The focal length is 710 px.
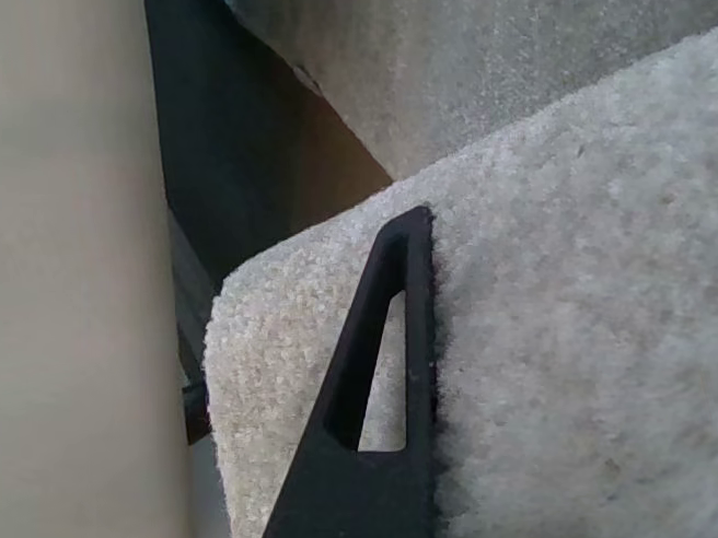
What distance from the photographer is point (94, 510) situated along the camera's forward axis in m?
0.460

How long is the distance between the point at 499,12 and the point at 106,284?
8.20 inches

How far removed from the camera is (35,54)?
241 millimetres

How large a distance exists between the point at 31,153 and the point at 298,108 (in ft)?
0.819

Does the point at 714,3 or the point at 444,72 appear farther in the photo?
the point at 444,72

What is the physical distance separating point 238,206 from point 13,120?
39.8 centimetres

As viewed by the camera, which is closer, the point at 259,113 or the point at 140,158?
the point at 140,158

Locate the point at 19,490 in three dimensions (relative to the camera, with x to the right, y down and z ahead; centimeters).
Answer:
(-18.1, 11.9, 39.6)

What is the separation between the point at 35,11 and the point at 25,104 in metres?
0.033

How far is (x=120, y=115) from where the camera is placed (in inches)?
10.80

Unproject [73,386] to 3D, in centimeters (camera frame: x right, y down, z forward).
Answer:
(-14.0, 5.8, 36.5)

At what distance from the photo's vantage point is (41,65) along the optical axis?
0.244 metres

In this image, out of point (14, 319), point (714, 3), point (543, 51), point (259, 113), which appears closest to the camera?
point (714, 3)

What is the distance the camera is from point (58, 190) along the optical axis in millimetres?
281

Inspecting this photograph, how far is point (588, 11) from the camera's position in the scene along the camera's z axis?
241 millimetres

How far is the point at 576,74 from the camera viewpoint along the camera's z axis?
0.838 ft

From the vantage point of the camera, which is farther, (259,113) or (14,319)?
(259,113)

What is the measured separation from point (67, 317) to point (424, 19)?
0.210 metres

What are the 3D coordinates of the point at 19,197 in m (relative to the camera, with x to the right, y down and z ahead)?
(-0.125, -0.027, 0.273)

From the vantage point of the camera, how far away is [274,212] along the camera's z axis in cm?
58.9

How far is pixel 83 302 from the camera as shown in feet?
1.075

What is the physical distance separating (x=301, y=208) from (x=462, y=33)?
0.260 meters

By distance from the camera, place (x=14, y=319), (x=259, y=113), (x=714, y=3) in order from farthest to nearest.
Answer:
(x=259, y=113)
(x=14, y=319)
(x=714, y=3)
